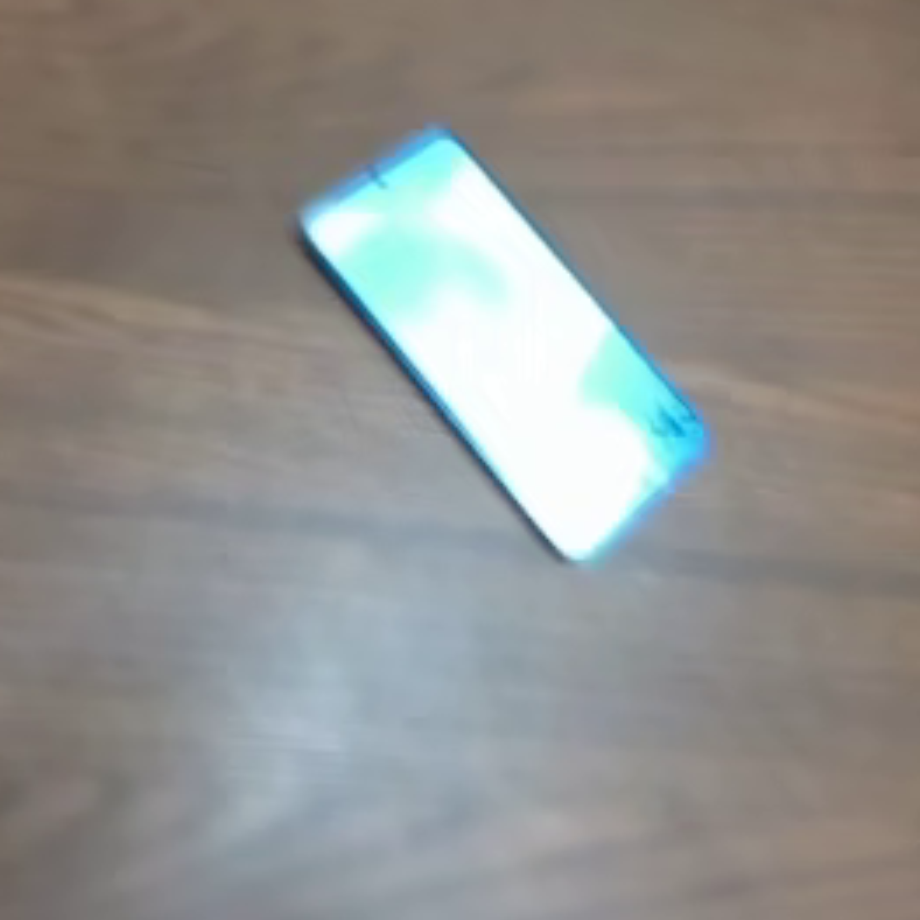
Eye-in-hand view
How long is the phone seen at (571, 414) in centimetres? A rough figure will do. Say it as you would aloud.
sixteen centimetres
